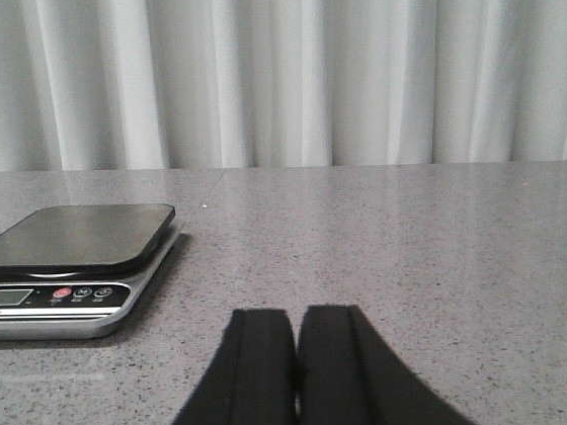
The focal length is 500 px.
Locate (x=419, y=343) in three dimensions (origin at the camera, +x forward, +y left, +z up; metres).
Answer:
(0.316, -0.086, -0.083)

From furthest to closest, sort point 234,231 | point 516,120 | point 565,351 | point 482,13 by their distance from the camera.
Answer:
point 516,120 > point 482,13 > point 234,231 > point 565,351

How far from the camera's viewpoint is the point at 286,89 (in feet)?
2.53

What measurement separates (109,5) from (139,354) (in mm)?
610

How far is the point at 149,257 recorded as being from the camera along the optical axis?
40.4 centimetres

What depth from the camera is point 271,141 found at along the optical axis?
0.80m

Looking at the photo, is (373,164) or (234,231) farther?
(373,164)

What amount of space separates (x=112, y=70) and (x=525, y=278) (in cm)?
66.1

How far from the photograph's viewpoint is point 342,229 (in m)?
0.52

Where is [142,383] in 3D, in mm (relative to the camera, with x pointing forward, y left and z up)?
(288, 81, -98)

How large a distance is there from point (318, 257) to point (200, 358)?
6.70 inches

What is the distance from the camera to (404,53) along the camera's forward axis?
28.45 inches

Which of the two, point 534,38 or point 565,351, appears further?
point 534,38

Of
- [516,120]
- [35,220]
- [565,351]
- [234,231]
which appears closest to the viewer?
[565,351]

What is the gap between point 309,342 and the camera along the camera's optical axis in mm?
91

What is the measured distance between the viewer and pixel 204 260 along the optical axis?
17.75 inches

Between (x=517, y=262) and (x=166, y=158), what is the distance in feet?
1.84

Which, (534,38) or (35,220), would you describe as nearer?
(35,220)

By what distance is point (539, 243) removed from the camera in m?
0.46

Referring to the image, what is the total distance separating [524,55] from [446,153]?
0.582 ft

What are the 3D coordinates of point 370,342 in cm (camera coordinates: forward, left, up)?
(9.0, -1.6, -2.3)

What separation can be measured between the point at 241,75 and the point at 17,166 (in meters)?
0.41

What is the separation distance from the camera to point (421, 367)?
293 mm
